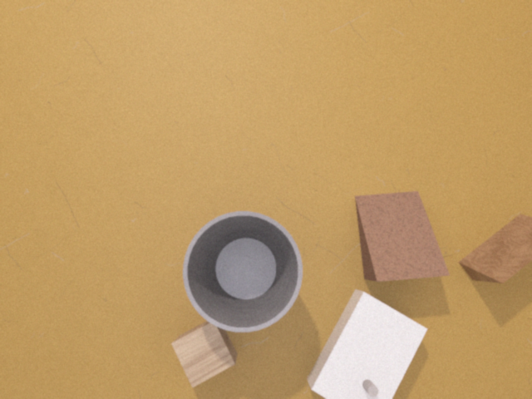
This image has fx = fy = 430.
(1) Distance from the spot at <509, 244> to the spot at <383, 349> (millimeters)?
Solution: 136 millimeters
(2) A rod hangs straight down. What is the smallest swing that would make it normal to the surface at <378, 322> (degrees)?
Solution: 0 degrees
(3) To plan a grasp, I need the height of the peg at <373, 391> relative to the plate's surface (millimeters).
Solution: 16 millimeters
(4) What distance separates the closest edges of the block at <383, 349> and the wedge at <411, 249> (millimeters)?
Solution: 11 millimeters
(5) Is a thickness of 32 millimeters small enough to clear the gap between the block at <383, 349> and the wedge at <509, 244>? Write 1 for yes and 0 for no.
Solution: 1
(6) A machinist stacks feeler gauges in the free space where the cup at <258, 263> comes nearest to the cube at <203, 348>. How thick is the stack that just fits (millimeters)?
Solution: 11 millimeters
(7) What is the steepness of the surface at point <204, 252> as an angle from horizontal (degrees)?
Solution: 80 degrees
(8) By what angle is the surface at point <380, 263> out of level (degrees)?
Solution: 30 degrees
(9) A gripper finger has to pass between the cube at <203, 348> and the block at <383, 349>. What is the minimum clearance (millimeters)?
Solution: 61 millimeters
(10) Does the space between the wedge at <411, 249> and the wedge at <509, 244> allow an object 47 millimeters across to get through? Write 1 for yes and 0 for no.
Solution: 0
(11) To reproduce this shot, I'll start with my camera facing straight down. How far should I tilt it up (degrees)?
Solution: 8 degrees
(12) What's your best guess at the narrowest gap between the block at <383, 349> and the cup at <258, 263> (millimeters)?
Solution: 55 millimeters
